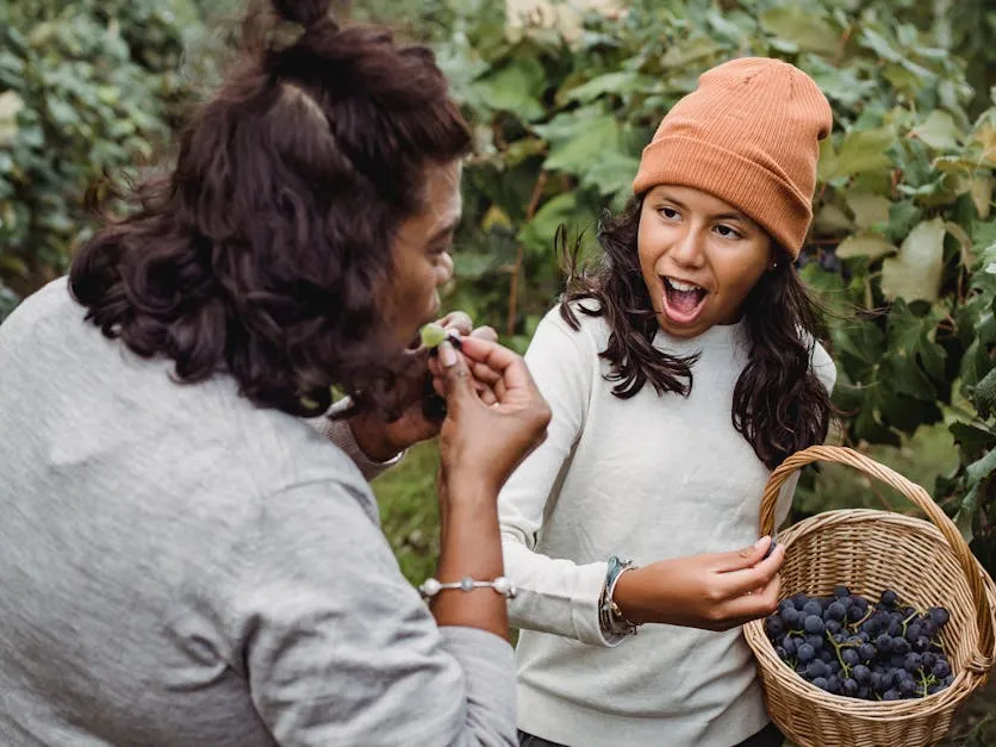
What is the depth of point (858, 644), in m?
1.99
